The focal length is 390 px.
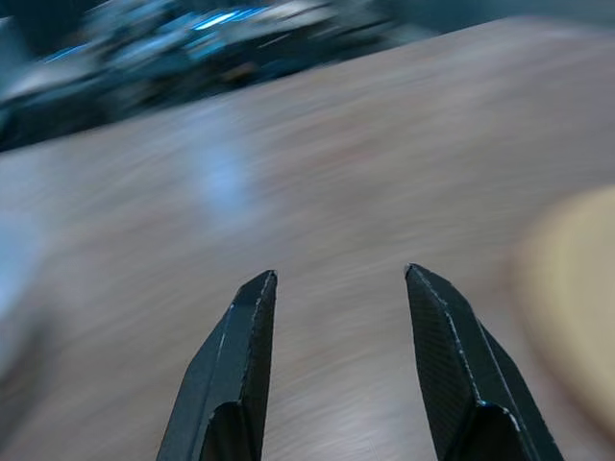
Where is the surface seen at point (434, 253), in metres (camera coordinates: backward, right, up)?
(-0.226, 0.072, -0.014)

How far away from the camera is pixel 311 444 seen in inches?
6.07

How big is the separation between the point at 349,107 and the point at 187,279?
25.9 cm

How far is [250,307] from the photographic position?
85 mm

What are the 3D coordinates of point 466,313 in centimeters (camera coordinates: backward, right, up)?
(-8.1, 3.2, -1.7)

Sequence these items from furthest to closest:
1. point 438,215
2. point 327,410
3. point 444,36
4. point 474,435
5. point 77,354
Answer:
1. point 444,36
2. point 438,215
3. point 77,354
4. point 327,410
5. point 474,435

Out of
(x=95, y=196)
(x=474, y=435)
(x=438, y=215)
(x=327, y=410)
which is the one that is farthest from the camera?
(x=95, y=196)

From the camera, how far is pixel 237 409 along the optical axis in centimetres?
6.5

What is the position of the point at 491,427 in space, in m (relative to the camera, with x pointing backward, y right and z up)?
(-0.065, 0.030, -0.033)

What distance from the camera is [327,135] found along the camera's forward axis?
1.185 feet

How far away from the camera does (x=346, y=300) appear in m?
0.208

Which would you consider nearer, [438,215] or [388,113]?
[438,215]

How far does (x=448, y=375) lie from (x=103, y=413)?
164 millimetres

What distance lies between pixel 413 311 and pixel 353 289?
113 millimetres

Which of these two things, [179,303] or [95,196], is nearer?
[179,303]

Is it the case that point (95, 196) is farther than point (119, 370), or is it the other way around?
point (95, 196)

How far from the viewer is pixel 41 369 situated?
0.194 metres

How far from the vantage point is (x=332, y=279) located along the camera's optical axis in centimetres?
22.1

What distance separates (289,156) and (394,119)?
11.0 cm

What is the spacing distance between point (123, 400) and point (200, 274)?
0.267 ft

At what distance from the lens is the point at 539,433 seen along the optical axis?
0.063 meters

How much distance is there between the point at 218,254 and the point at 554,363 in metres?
0.189

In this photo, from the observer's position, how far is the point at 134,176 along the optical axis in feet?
1.146
